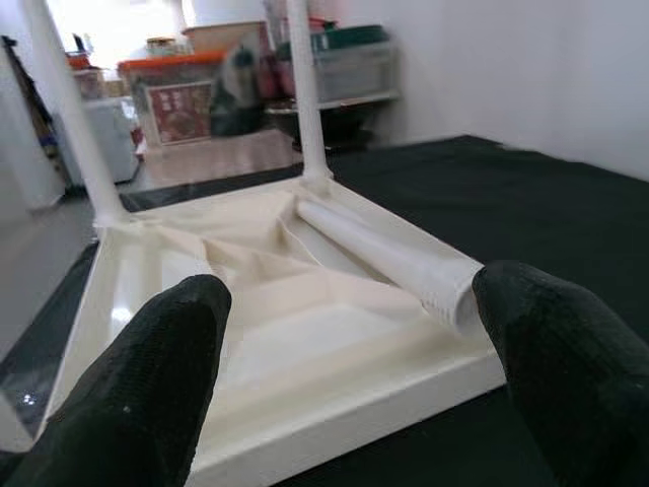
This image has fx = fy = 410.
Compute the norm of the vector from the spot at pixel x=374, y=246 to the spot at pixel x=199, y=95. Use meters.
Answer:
~1.229 m
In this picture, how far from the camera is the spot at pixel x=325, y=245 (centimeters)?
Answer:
~49.9 cm
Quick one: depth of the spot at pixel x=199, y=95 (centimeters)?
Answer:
~140.2 cm
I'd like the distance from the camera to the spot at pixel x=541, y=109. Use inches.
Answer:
~31.8 in
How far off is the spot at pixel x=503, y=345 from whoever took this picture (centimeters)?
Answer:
~8.7 cm
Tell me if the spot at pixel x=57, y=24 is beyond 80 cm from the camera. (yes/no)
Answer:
No
